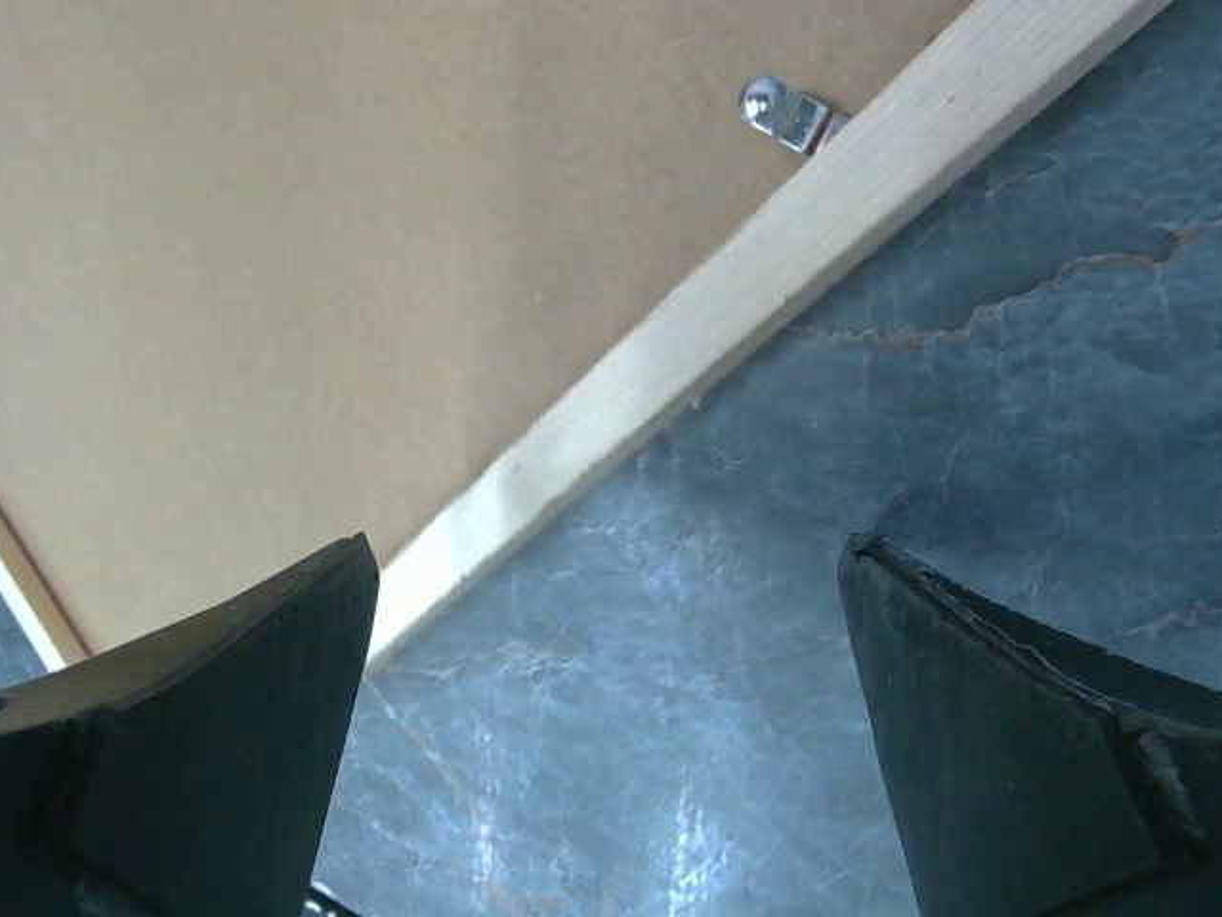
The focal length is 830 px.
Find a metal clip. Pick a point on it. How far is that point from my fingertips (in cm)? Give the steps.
Where the fingertips would meet: pixel (605, 554), depth ≈ 15.0 cm
Metal clip: pixel (789, 115), depth ≈ 14.3 cm
Forward = object depth − fingertip depth = 14.3 − 15.0 = -0.7 cm
Right of the fingertips ≈ 3.2 cm
Down from the fingertips ≈ -7.7 cm
Straight-line distance = √(forward² + right² + down²) = √((-0.7)² + 3.2² + (-7.7)²) = 8.4 cm
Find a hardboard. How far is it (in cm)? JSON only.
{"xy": [266, 237], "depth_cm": 21.2}
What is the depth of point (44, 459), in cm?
28.3
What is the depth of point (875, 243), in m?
0.141
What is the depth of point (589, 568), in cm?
18.9
